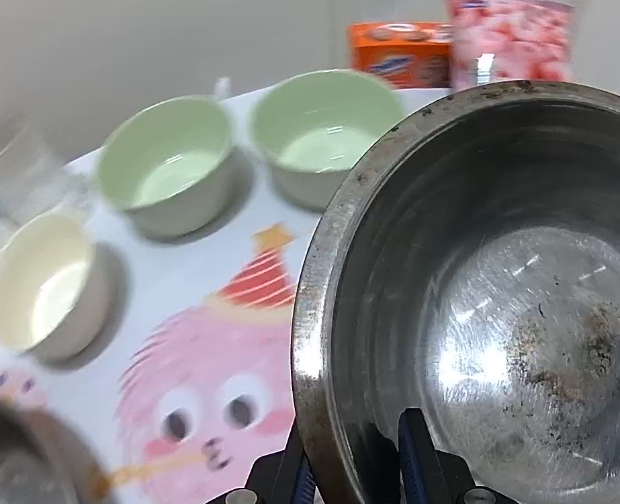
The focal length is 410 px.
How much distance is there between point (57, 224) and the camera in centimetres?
28.7

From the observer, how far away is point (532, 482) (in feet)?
0.386

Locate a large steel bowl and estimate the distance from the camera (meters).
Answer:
(547,327), 0.137 meters

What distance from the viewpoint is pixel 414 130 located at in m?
0.120

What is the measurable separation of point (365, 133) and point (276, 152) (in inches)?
3.04

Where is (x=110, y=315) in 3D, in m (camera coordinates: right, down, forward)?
(-0.157, 0.044, 0.296)

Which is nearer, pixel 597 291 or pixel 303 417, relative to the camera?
pixel 303 417

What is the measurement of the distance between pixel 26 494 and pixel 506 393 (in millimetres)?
339

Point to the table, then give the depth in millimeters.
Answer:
(252, 220), 325 millimeters

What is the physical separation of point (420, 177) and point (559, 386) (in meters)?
0.094

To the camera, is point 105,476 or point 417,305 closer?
point 417,305

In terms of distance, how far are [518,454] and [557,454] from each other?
1.7cm

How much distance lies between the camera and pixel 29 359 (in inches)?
11.23

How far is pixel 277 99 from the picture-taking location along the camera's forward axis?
1.049 ft

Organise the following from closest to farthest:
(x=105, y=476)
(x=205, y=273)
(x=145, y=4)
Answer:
(x=105, y=476), (x=205, y=273), (x=145, y=4)

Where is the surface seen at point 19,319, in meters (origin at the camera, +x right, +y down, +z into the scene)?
(-0.245, 0.044, 0.282)

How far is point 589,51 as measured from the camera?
990 millimetres

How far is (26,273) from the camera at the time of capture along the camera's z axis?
0.961ft

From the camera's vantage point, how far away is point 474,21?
0.950 feet

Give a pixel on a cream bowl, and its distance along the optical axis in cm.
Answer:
(43, 287), 31.1 cm
